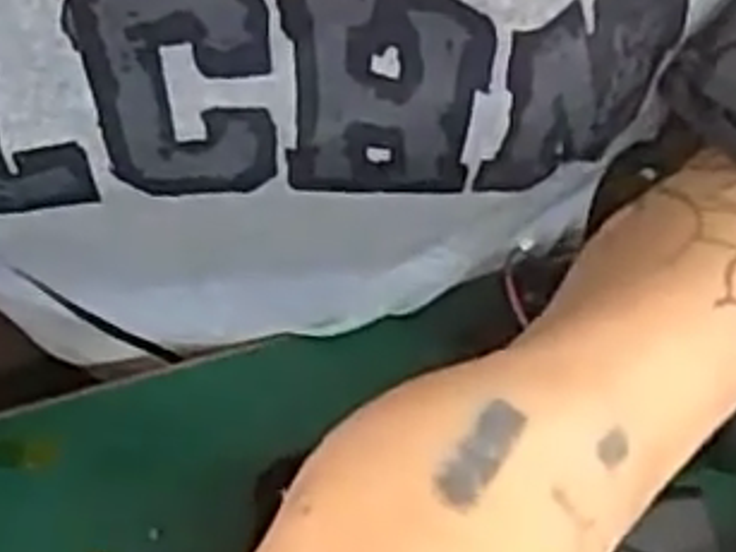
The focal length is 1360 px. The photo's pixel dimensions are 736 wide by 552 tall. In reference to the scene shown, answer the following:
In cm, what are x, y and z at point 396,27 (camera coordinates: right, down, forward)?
(0.6, -5.0, 27.6)

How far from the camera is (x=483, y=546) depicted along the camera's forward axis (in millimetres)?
234

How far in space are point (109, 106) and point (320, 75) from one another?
0.047m

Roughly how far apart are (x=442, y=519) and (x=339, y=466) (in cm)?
2.0

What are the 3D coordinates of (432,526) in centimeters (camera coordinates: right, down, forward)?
(1.0, 4.1, 23.3)

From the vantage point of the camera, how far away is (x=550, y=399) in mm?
248

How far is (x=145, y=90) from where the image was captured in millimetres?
289

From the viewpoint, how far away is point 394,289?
404mm

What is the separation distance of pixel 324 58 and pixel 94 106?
0.051 m

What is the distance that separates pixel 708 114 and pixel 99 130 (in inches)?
5.26

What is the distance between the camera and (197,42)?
280mm

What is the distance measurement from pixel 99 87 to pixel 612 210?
126mm

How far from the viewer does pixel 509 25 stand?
26.4 centimetres

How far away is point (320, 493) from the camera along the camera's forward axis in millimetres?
239

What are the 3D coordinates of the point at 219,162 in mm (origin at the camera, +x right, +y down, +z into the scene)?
(-34, -26, 313)

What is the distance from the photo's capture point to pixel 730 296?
10.97 inches

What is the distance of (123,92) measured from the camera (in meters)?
0.289

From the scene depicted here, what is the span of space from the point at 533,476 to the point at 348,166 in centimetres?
10.2
